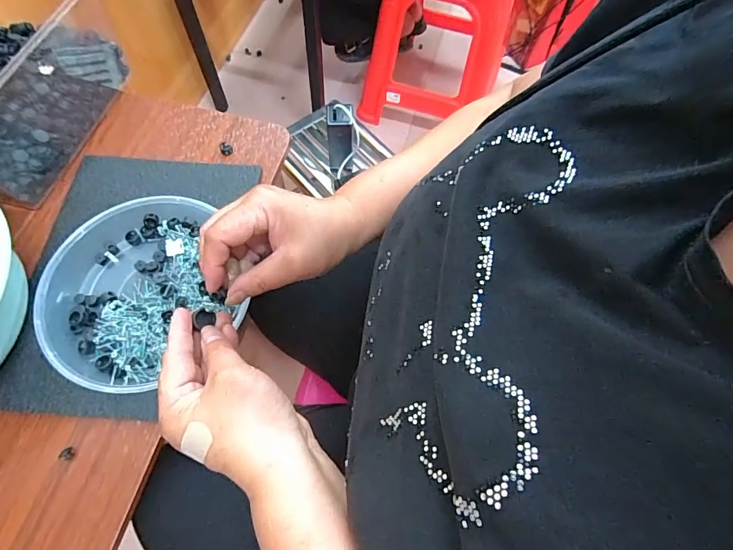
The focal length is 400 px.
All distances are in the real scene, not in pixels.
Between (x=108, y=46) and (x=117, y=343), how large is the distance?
0.515 meters

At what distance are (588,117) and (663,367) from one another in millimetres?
128

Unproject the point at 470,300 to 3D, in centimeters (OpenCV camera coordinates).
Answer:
(4.7, 1.2, 18.5)

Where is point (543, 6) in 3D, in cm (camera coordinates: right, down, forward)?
(66.0, -100.6, 151.3)

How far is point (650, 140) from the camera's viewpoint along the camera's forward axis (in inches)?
7.42

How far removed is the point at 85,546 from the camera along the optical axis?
382 mm

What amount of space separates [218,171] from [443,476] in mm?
512

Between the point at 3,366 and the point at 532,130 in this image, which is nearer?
the point at 532,130

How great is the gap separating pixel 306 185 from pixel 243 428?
648 mm

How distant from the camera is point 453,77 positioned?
4.812ft

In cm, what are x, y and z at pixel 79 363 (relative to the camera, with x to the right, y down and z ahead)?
(-31.4, 9.7, 43.2)

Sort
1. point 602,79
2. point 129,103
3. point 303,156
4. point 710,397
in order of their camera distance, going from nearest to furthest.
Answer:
point 710,397 → point 602,79 → point 129,103 → point 303,156

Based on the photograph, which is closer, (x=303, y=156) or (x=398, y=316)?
(x=398, y=316)

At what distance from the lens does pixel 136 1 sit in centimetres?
110.5

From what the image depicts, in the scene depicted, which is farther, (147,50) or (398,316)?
(147,50)

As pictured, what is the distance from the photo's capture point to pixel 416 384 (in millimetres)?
189

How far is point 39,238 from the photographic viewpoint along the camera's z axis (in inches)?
20.38

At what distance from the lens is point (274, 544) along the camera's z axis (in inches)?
8.47

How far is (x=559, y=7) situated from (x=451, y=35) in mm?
371

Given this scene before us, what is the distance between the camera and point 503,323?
0.578 ft

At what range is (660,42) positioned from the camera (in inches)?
8.07

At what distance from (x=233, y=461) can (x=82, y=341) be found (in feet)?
1.076

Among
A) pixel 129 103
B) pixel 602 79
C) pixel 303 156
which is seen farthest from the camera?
pixel 303 156
